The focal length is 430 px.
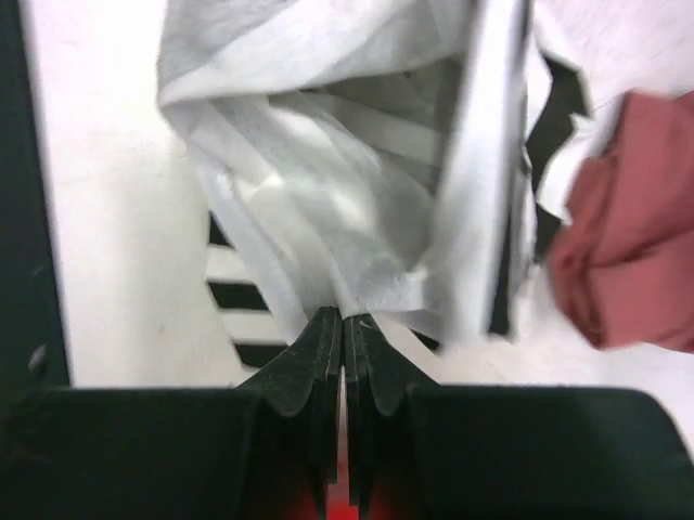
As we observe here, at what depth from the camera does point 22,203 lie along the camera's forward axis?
23.4 centimetres

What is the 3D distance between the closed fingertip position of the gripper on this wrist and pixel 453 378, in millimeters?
202

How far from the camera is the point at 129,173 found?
0.779 feet

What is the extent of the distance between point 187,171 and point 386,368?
0.641ft

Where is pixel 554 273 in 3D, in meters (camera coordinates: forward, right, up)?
(0.289, 0.143, -0.010)

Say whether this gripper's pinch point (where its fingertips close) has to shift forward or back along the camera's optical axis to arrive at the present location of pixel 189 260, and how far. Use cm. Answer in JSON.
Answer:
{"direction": "forward", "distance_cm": 10.9}

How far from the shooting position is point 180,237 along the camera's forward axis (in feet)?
0.831

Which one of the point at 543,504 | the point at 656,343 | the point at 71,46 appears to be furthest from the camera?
the point at 656,343

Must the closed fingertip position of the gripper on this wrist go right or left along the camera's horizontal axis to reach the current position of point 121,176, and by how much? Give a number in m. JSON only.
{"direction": "left", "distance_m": 0.122}

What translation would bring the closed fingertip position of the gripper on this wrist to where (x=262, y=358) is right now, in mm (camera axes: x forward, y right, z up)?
(136, -52, -48)

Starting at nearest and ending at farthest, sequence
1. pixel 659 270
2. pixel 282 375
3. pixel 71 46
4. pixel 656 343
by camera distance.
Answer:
pixel 282 375 → pixel 71 46 → pixel 659 270 → pixel 656 343

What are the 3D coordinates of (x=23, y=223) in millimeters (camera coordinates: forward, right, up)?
(237, -181, 20)

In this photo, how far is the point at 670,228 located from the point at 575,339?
0.364 ft

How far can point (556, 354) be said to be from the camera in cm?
32.6

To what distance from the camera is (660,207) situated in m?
0.248

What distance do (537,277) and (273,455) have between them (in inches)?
11.54

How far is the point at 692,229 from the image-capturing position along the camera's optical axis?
246mm

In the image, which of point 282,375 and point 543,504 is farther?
point 282,375

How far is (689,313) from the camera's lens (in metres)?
0.245

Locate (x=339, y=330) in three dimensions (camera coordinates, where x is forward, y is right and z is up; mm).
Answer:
(123, -1, -21)

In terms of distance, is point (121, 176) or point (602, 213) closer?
point (121, 176)

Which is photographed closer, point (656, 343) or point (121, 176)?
point (121, 176)

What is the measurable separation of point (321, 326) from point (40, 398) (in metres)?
0.089

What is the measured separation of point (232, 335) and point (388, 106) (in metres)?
0.178

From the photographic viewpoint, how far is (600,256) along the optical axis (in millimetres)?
256

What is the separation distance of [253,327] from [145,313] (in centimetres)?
6.7

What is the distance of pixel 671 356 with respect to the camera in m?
0.345
